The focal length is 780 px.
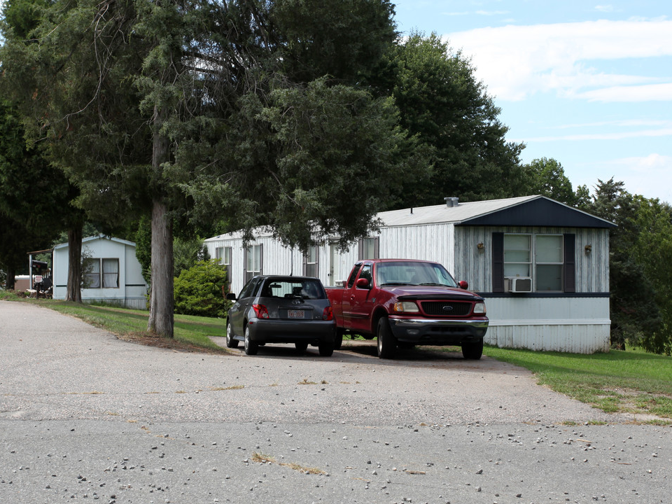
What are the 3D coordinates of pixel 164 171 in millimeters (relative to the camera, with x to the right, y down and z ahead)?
(-3432, -1601, 15617)

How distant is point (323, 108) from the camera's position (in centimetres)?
1477

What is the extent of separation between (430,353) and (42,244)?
3694 cm

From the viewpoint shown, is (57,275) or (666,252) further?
(666,252)

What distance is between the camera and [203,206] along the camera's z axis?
1473 centimetres

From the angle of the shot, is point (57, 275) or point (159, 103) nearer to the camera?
point (159, 103)

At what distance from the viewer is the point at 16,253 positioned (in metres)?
44.1

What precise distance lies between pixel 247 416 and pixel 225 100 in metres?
9.53

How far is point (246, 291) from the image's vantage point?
1653cm

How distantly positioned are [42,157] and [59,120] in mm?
8111

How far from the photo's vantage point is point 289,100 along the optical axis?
48.1 feet

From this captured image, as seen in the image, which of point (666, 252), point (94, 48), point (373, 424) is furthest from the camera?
point (666, 252)

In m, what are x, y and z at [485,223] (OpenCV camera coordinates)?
(4.10, -0.78, 21.60)

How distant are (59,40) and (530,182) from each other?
124 ft

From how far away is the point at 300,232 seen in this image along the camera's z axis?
14.9 meters

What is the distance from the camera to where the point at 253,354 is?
49.6ft

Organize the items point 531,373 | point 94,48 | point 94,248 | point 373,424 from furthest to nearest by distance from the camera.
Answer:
point 94,248 > point 94,48 > point 531,373 > point 373,424

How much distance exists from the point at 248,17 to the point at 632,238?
33160 mm

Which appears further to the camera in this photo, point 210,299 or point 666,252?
point 666,252

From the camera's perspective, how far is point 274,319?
14.7 meters

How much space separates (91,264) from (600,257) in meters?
27.9

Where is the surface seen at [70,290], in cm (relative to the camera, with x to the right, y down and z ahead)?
(-1034, 151, 3038)

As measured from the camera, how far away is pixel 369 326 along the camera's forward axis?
51.7 ft
